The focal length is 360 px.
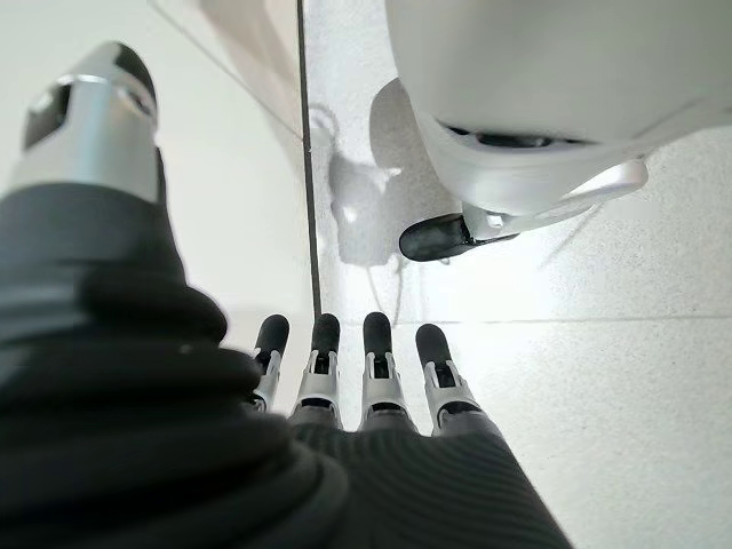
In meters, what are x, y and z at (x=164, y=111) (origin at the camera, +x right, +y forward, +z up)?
(-0.129, 0.266, 0.105)

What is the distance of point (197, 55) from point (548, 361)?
585 mm

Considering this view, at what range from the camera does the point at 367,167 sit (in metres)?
0.595

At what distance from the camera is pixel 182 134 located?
28.2 cm

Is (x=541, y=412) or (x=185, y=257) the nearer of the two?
(x=185, y=257)

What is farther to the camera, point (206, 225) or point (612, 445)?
point (612, 445)

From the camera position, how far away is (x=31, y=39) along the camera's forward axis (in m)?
0.181

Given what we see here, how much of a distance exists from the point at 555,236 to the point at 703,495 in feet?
1.311

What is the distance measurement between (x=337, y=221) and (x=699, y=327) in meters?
0.529

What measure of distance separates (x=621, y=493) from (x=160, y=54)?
752 mm

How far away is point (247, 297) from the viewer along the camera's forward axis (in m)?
0.354

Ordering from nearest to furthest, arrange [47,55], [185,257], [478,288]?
1. [47,55]
2. [185,257]
3. [478,288]

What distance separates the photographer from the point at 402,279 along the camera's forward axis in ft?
1.907

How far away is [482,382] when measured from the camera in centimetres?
55.5

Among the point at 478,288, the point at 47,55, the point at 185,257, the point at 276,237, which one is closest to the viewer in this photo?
the point at 47,55

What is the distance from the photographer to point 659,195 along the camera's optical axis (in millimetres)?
520

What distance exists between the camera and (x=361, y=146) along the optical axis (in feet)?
1.961

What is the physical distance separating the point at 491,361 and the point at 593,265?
20.3cm

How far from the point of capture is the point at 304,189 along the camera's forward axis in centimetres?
53.6

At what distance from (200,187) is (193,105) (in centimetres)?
6.7

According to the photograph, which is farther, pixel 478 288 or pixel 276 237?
pixel 478 288

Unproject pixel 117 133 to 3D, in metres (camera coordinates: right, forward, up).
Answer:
(-0.043, 0.070, 0.023)

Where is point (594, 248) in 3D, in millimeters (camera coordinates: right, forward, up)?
(368, 534, 10)
